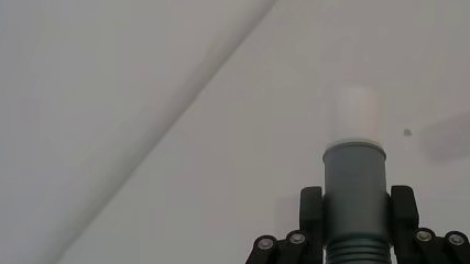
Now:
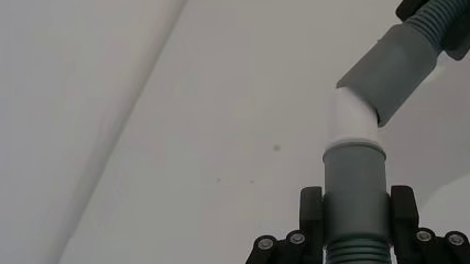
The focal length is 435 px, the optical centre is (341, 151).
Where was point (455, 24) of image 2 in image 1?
moved
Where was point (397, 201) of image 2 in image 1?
on the gripper
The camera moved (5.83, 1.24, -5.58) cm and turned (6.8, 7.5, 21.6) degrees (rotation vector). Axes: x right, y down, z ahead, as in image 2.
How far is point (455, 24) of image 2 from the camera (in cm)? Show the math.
Same point in image 1: it moved, so can't triangulate
Depth by eye ≈ 17.6 cm
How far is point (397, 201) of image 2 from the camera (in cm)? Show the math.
Same point in image 1: it moves with the camera, so can't triangulate
Depth by eye ≈ 14.6 cm
